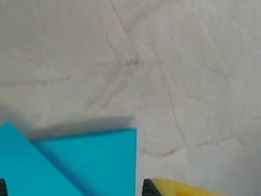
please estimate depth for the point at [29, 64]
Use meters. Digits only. 0.136
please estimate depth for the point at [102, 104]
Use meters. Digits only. 0.159
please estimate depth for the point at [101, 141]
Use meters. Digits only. 0.157
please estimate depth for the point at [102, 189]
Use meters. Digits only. 0.161
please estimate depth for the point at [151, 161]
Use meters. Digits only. 0.181
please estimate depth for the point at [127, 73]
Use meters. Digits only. 0.163
